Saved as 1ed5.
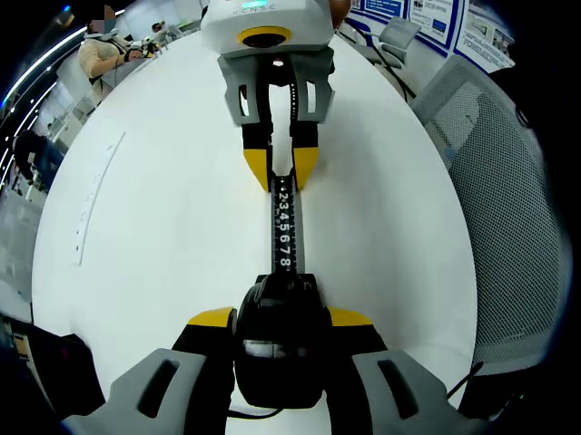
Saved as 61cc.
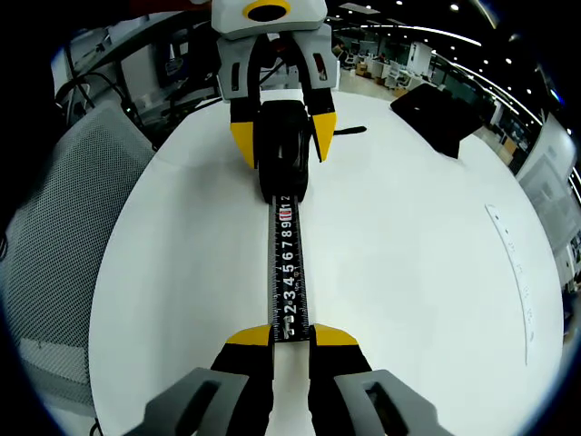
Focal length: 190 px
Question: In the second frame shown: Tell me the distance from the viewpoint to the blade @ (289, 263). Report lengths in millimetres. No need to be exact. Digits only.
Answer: 142

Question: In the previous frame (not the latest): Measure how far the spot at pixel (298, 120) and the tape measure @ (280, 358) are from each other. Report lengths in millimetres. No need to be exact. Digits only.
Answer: 163

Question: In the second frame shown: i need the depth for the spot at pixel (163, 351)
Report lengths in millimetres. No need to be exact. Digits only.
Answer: 106

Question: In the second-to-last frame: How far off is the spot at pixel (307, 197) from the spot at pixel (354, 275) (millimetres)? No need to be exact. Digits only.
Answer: 91

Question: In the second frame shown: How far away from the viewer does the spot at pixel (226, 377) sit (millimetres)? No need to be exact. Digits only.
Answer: 50

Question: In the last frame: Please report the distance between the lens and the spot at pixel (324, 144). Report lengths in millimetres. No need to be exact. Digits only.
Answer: 165

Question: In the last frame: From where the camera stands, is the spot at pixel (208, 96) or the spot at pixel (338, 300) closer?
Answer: spot at pixel (338, 300)

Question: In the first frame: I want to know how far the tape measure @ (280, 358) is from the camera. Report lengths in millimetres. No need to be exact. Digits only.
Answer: 65

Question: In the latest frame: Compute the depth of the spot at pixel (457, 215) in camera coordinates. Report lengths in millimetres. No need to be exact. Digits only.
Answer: 183

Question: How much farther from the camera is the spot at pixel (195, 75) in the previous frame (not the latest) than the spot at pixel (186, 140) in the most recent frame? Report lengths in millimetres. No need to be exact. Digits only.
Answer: 75

